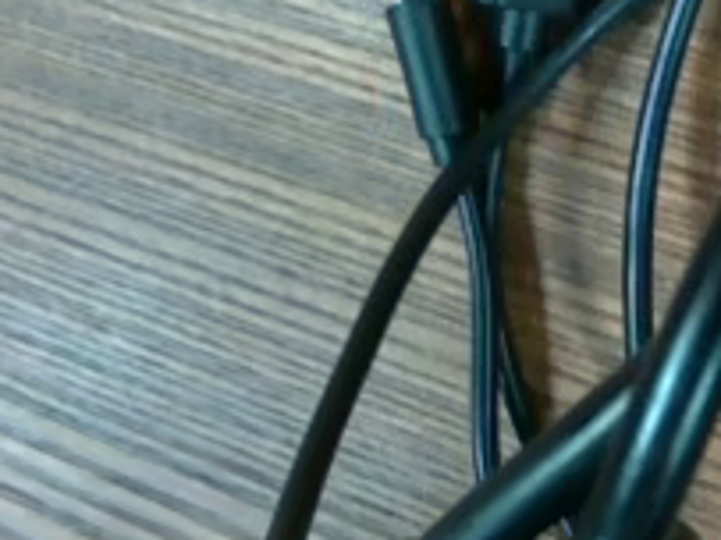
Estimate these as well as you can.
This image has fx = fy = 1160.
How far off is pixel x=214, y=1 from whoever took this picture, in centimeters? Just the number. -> 16.0
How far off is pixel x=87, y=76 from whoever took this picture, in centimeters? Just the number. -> 17.1
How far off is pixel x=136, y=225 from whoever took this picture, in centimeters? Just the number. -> 17.3
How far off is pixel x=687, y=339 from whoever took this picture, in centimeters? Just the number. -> 7.0
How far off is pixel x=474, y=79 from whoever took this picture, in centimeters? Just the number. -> 14.3
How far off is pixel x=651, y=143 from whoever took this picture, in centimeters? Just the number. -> 13.1
